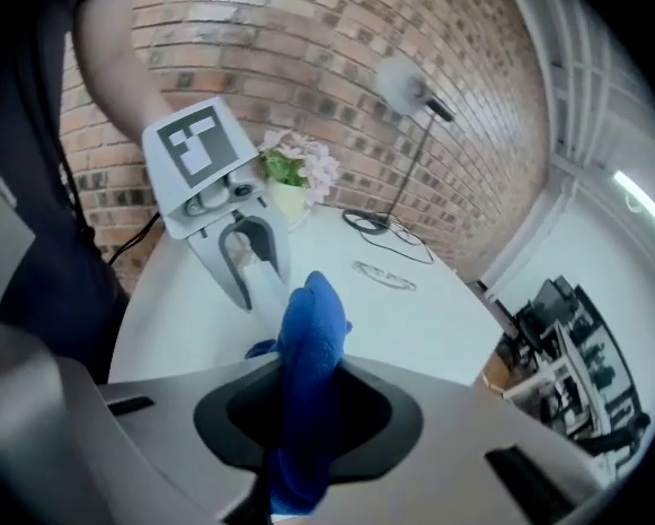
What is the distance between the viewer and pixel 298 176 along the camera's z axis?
14.91 inches

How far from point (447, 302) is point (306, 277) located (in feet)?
1.15

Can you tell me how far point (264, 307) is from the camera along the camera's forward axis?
16.6cm

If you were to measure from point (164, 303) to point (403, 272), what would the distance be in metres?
0.46

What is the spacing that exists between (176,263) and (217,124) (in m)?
0.20

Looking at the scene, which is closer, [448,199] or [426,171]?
[426,171]

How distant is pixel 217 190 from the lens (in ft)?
0.41

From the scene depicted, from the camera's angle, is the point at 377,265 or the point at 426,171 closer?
the point at 377,265

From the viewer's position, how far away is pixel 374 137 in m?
0.47

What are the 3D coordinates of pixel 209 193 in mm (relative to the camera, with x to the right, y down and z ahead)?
(-101, -60, 122)

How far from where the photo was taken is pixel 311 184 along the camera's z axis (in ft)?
1.19

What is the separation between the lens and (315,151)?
1.157 ft

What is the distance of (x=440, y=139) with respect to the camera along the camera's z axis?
0.54m

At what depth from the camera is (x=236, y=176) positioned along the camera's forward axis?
123 millimetres

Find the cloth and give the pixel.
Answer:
(307, 361)

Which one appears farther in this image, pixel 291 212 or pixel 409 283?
pixel 291 212

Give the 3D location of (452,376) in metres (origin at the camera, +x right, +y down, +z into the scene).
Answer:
(0.202, 0.178, 0.208)

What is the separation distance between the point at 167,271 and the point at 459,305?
0.61 meters
